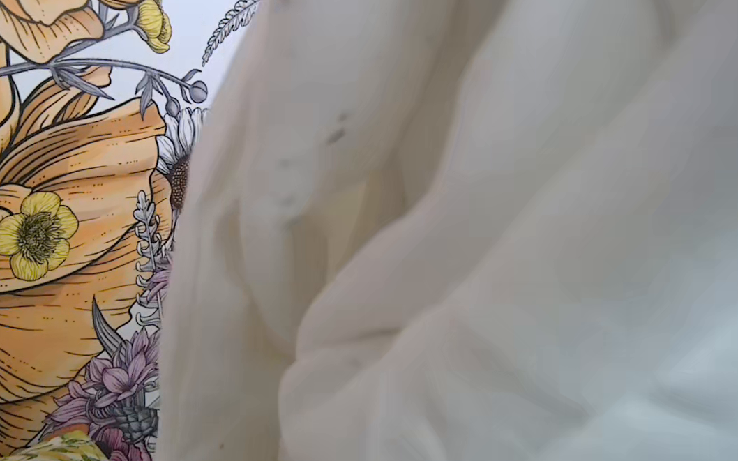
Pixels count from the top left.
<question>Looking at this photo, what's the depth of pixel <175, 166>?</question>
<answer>438 millimeters</answer>
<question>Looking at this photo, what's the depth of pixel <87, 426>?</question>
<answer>446 millimeters</answer>
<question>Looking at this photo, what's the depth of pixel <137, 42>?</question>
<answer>367 millimeters</answer>
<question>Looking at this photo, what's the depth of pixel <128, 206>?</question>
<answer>409 millimeters</answer>
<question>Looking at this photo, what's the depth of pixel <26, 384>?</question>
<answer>380 millimeters</answer>
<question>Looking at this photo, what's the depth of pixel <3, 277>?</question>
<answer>337 millimeters</answer>
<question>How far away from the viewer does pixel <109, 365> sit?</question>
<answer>445 millimeters</answer>
